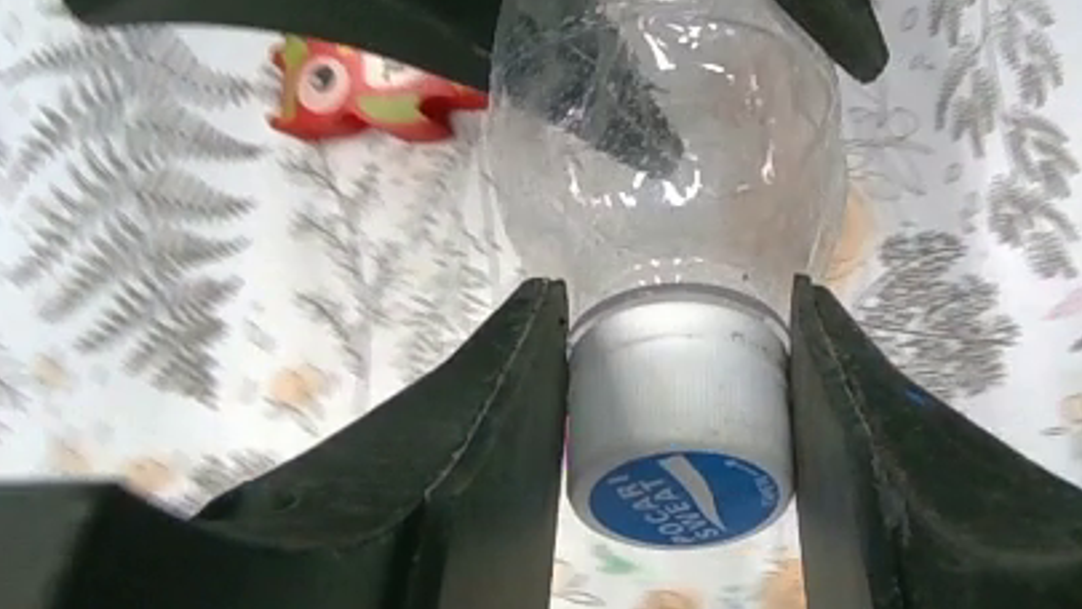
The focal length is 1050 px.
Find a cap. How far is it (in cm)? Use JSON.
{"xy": [679, 410], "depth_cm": 12.8}
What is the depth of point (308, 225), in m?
0.334
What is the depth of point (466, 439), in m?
0.089
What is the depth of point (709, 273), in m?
0.144
